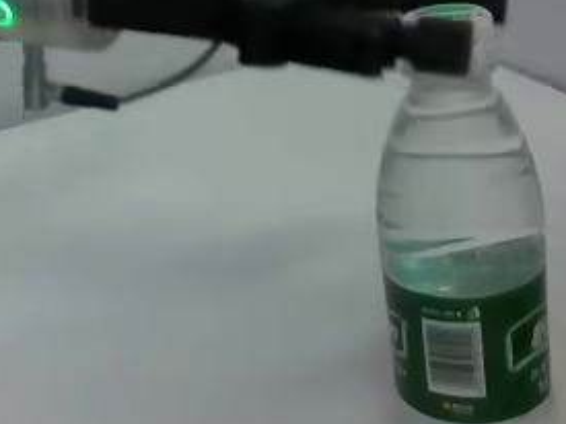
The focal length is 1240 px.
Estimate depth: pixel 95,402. 56.8 cm
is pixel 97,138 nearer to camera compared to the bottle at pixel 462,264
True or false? false
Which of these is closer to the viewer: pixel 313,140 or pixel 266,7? pixel 266,7
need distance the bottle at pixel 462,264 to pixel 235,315 19.6 cm
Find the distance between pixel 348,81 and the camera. 91.1 cm
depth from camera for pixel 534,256 46.1 cm
